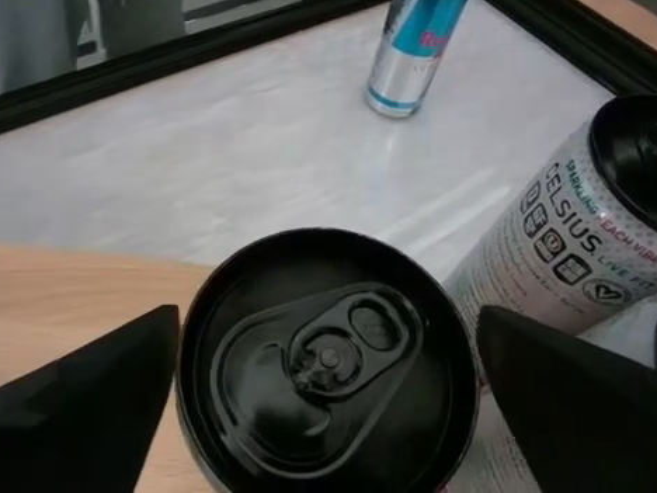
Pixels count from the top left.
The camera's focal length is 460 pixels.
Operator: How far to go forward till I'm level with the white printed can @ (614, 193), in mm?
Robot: 12
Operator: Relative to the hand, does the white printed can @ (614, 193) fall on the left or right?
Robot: right
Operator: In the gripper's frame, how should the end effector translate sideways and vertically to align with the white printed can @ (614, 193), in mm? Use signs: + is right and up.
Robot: (71, 29)
